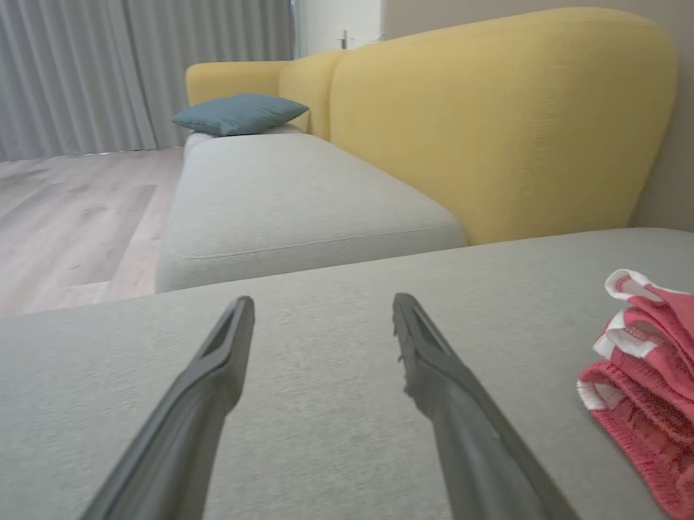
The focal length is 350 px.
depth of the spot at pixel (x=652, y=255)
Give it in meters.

approx. 0.453 m

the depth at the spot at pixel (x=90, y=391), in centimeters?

approx. 23.7 cm

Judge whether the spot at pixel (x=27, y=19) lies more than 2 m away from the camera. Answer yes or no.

yes

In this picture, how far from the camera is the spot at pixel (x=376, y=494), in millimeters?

approx. 180 mm

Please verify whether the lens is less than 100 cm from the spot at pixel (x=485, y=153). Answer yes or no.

yes

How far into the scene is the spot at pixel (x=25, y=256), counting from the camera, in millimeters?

approx. 1243 mm

